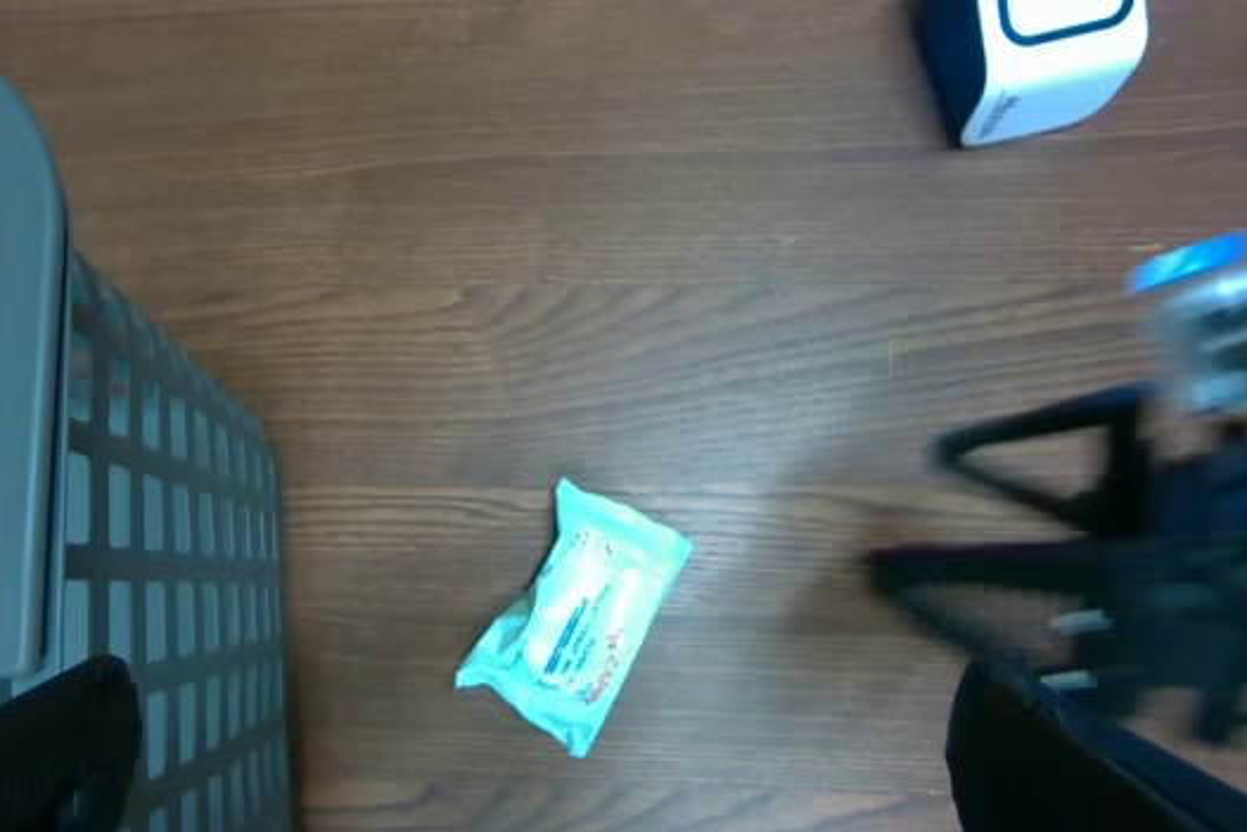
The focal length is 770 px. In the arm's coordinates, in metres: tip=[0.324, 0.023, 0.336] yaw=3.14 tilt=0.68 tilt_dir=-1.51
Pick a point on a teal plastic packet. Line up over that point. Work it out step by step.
Teal plastic packet: at (553, 655)
Where the gripper would land: (556, 626)
Offset right in the picture ≈ -0.001 m
Offset up in the picture ≈ -0.015 m
Picture right, in the arm's axes = (cos(yaw), sin(yaw)) = (cos(3.14), sin(3.14)) = (-1.000, 0.002)
Picture up, in the arm's axes = (-sin(yaw), cos(yaw)) = (-0.002, -1.000)
Move = offset right × picture right + offset up × picture up = -0.001 × (-1.000, 0.002) + (-0.015) × (-0.002, -1.000) = (0.001, 0.015) m
Goal = tip + move = (0.324, 0.023) + (0.001, 0.015) = (0.325, 0.038) m
Length of the move = √(0.001² + 0.015²) = 0.015 m
Lined up before moving (within 0.02 m)? 0.015 < 0.02, so yes
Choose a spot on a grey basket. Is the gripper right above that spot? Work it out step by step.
Grey basket: at (24, 470)
Where the gripper would land: (556, 626)
Offset right in the picture ≈ -0.115 m
Offset up in the picture ≈ 0.040 m
Picture right, in the arm's axes = (cos(yaw), sin(yaw)) = (cos(3.14), sin(3.14)) = (-1.000, 0.002)
Picture up, in the arm's axes = (-sin(yaw), cos(yaw)) = (-0.002, -1.000)
Move = offset right × picture right + offset up × picture up = -0.115 × (-1.000, 0.002) + 0.040 × (-0.002, -1.000) = (0.115, -0.040) m
Goal = tip + move = (0.324, 0.023) + (0.115, -0.040) = (0.439, -0.017) m
Length of the move = √(0.115² + (-0.040)²) = 0.122 m
Lined up (within 0.02 m)? 0.122 ≥ 0.02, so no
